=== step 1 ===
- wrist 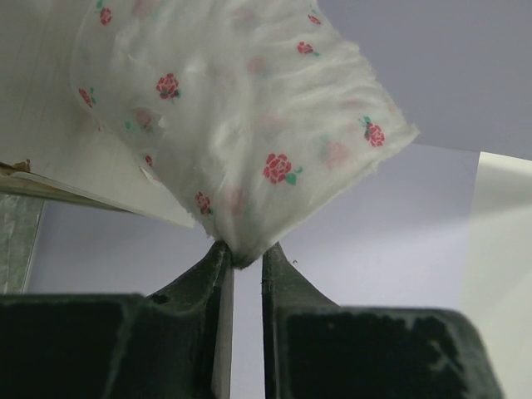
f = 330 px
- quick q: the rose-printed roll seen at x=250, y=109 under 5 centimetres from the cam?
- Nope.
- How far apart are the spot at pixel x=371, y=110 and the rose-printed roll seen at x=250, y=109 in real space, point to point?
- Approximately 4.4 centimetres.
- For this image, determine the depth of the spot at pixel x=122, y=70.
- Approximately 11.9 centimetres.
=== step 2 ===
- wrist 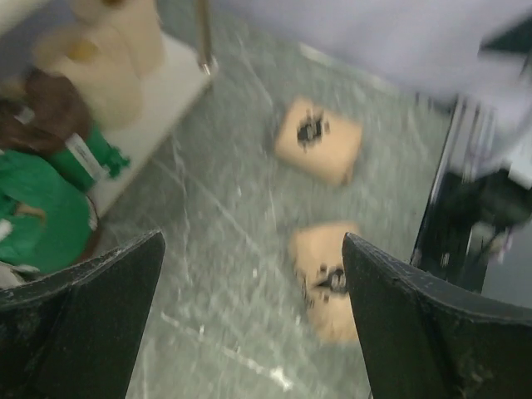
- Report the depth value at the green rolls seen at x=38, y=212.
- Approximately 32.1 centimetres.
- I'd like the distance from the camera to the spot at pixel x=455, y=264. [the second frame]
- Approximately 54.1 centimetres.
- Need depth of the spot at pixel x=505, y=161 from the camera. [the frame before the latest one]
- Approximately 73.2 centimetres.
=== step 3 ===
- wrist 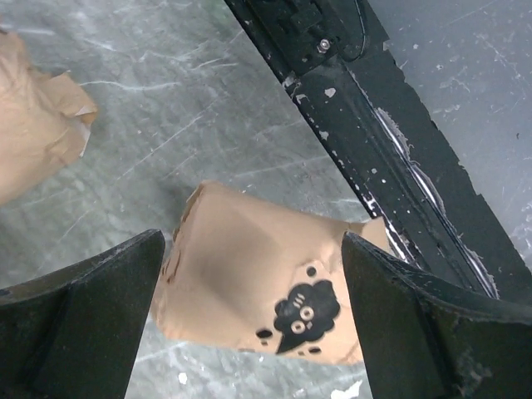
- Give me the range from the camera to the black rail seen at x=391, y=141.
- Approximately 32.4 centimetres.
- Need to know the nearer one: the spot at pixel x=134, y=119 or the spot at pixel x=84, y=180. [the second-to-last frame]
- The spot at pixel x=84, y=180.
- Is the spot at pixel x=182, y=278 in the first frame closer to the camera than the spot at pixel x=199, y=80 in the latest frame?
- Yep.
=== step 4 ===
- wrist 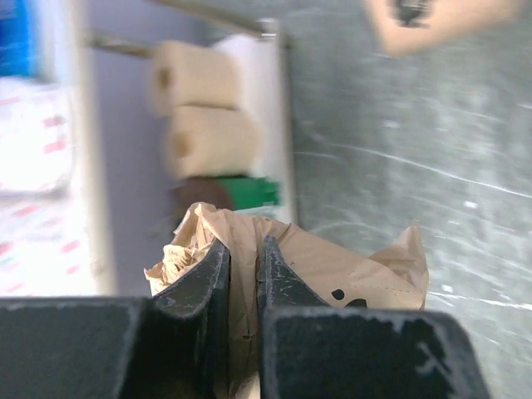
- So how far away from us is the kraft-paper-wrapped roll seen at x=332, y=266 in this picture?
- Approximately 13.8 centimetres.
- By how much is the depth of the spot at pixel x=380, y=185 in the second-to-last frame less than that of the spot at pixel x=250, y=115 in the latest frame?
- 21.0 centimetres.
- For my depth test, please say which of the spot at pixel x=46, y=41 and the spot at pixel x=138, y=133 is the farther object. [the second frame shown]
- The spot at pixel x=138, y=133.
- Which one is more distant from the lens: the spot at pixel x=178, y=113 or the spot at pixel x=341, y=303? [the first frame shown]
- The spot at pixel x=341, y=303.
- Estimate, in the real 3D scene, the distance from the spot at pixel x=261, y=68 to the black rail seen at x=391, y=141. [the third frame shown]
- Approximately 14.6 centimetres.
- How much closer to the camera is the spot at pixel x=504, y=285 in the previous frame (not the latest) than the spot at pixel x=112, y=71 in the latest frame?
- 24.6 centimetres.
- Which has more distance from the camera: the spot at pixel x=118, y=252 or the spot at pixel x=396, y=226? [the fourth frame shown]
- The spot at pixel x=118, y=252.
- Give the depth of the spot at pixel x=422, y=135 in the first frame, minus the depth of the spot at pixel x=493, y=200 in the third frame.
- 34.0 centimetres.
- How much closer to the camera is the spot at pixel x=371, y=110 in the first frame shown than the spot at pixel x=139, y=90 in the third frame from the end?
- 39.8 centimetres.
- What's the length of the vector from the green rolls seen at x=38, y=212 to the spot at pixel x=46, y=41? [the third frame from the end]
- Approximately 25.2 centimetres.
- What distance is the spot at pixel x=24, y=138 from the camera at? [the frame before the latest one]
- Approximately 18.1 centimetres.
